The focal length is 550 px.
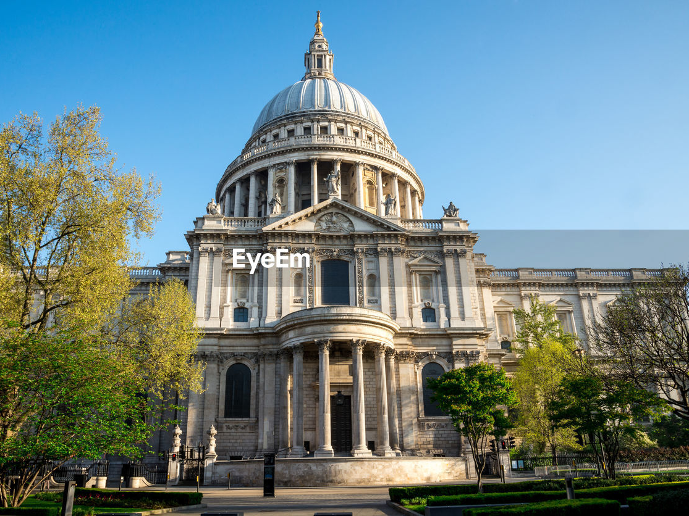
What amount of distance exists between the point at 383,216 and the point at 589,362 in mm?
20799

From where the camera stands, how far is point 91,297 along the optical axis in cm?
2355

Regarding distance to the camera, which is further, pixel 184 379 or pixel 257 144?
pixel 257 144

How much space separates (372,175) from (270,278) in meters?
22.4

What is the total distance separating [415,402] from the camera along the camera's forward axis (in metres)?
39.7

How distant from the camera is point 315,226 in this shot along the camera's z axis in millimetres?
43990

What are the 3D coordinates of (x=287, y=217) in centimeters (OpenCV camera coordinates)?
(-451, -321, 4344)

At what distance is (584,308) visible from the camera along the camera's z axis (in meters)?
54.8

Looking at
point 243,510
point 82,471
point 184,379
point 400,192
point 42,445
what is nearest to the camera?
point 42,445

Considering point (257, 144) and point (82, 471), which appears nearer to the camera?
point (82, 471)

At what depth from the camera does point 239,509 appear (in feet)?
66.9

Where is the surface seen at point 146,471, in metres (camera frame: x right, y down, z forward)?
(-12.49, 13.48, 34.30)

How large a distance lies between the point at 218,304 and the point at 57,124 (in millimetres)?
19522

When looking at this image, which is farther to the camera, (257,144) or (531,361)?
(257,144)

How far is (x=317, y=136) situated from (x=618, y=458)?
39929 millimetres

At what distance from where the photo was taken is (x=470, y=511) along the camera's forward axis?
14.8 meters

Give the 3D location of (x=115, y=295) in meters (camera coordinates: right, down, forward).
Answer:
(-10.62, 1.73, 25.19)

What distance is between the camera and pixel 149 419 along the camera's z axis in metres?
39.6

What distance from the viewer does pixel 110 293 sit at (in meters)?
24.7

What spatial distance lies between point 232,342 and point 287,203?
1972 cm

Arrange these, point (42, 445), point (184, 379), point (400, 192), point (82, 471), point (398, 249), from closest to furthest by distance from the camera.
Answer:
point (42, 445)
point (82, 471)
point (184, 379)
point (398, 249)
point (400, 192)

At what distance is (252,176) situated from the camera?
194 feet

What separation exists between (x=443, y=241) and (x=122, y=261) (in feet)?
87.6
